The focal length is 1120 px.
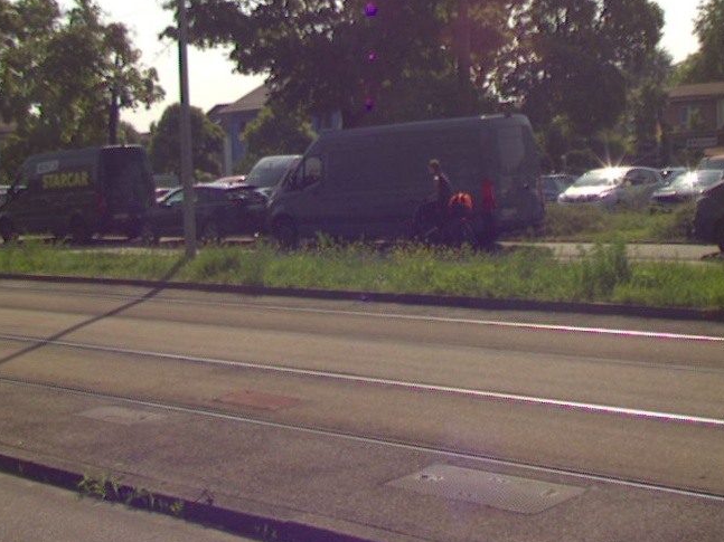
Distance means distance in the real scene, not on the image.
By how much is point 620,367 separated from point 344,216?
16.2 meters

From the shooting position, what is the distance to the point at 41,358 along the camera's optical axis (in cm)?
963

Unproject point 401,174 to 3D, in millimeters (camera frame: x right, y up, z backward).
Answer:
(809, 1943, -23139)

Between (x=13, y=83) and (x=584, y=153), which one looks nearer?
(x=13, y=83)

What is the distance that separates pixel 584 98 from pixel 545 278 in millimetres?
37941

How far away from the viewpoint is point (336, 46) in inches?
1034

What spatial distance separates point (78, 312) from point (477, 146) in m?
10.8

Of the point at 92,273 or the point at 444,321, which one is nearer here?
the point at 444,321

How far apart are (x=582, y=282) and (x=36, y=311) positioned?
6.29 m

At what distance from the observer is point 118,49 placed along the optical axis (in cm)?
3296

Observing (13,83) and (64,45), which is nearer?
(64,45)

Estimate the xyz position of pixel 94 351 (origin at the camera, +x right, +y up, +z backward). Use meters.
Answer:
(-2.33, -0.68, -9.77)

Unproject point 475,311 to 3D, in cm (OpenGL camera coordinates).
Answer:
(118, -41, -1174)

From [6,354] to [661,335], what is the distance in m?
5.68

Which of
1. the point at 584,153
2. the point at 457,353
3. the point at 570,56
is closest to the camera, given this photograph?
the point at 457,353

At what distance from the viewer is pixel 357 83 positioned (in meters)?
26.7

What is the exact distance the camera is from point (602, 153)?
72489 mm

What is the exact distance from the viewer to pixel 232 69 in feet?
90.4

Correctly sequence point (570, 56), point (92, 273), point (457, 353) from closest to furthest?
point (457, 353), point (92, 273), point (570, 56)

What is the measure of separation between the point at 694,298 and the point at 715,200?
8.49 metres

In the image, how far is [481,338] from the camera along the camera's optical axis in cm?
991

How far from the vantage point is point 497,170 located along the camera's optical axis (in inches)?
857

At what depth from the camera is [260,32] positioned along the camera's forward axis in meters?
27.6
